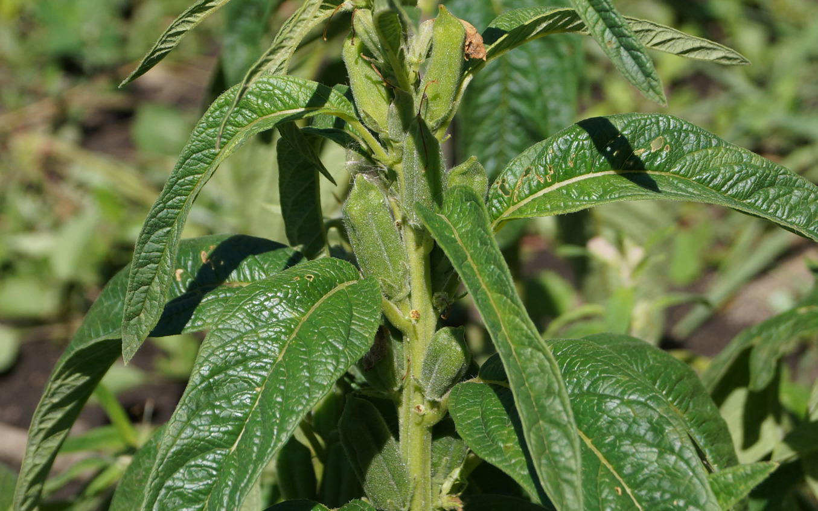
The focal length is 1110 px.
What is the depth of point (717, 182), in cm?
23.6
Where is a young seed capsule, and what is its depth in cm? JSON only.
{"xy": [376, 238], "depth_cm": 23.9}
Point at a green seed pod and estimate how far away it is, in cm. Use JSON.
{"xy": [442, 69], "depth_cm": 22.9}
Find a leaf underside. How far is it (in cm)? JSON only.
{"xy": [198, 172], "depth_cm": 22.3}
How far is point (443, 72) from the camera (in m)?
0.230
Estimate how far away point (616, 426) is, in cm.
22.1
